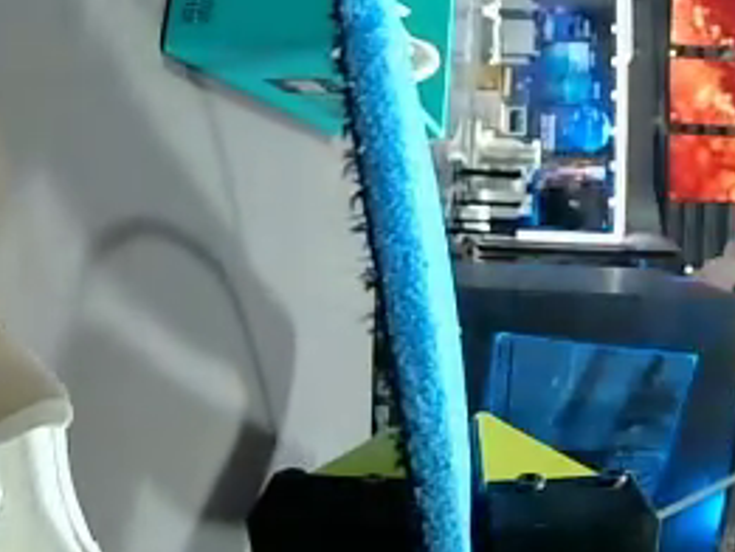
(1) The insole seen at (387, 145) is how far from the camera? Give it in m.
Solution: 0.061
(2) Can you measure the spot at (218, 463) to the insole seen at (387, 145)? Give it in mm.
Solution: 485
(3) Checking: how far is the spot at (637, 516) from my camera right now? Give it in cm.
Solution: 6.9
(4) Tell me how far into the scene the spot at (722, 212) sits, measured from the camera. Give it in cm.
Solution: 635.2
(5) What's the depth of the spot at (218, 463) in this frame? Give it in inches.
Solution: 19.4
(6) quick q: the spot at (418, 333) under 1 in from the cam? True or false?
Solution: false
